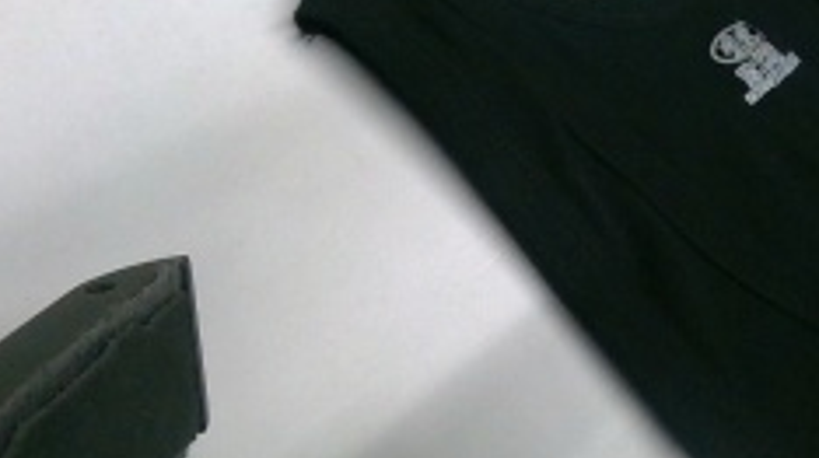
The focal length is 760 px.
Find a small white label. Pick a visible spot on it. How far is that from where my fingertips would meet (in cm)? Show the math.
Where the fingertips would meet: pixel (568, 284), depth ≈ 11.4 cm
Small white label: pixel (754, 64), depth ≈ 22.4 cm
Forward = object depth - fingertip depth = 22.4 - 11.4 = 11.0 cm
Right of the fingertips ≈ 6.4 cm
Down from the fingertips ≈ -5.8 cm
Distance = √(forward² + right² + down²) = √(11.0² + 6.4² + (-5.8)²) = 14.0 cm
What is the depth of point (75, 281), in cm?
13.7
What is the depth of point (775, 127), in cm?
21.4
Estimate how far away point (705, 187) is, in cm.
19.3
